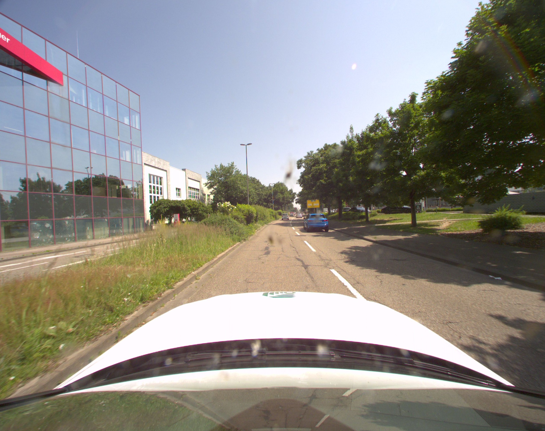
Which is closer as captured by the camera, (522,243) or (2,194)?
(522,243)

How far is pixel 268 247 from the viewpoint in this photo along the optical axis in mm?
9323

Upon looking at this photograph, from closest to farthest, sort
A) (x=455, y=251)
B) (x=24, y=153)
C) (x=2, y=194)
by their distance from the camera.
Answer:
(x=455, y=251) → (x=2, y=194) → (x=24, y=153)

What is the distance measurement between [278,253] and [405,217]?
741 inches

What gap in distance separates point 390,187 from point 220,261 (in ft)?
43.3

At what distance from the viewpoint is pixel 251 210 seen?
20560 mm

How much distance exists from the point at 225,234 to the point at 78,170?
68.4ft

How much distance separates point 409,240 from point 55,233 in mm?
27541

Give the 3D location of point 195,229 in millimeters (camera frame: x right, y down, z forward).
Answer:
(-3432, 635, 8692)

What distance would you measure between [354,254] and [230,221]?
22.8 feet

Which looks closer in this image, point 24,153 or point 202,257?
point 202,257

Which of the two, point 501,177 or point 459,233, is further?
point 459,233

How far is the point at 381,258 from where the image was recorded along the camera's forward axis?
6.64 m

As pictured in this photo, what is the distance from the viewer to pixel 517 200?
51.8ft

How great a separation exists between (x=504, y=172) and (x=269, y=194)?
2730 inches

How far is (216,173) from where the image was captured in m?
53.3

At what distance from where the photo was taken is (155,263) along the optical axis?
4.74 metres

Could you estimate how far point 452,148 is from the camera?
8.11 m

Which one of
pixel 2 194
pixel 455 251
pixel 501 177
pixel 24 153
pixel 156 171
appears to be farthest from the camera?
pixel 156 171

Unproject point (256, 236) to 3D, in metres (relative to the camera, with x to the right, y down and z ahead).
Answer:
(-1.36, 1.51, 14.13)

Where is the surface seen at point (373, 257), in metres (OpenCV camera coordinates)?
(3.24, 1.43, 6.80)

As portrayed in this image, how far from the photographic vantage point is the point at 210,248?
291 inches

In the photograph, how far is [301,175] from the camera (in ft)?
101
